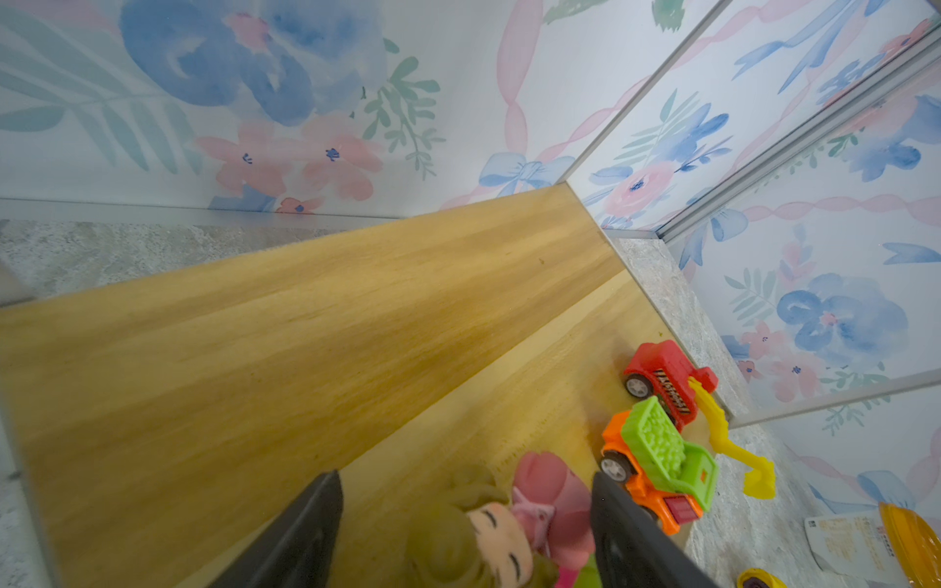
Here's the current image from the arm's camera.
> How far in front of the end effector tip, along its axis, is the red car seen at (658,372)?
7.8 cm
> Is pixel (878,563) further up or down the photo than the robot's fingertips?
Down
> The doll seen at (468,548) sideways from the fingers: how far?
Right by 0.2 cm
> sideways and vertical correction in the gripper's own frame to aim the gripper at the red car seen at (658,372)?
Right by 10.6 cm / down by 2.3 cm
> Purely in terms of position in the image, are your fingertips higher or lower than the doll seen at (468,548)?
Higher
